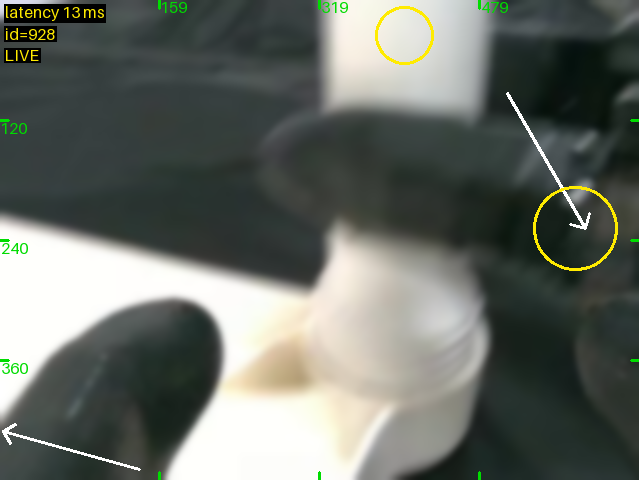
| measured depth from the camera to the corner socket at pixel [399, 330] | 184 mm |
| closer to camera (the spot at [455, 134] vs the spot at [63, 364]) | the spot at [63, 364] |
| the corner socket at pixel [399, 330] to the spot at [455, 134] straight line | 76 mm |
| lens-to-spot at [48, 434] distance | 62 mm |
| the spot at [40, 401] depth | 66 mm |
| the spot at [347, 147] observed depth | 133 mm |
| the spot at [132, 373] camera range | 74 mm |
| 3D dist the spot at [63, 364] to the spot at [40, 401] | 6 mm |
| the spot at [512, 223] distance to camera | 118 mm |
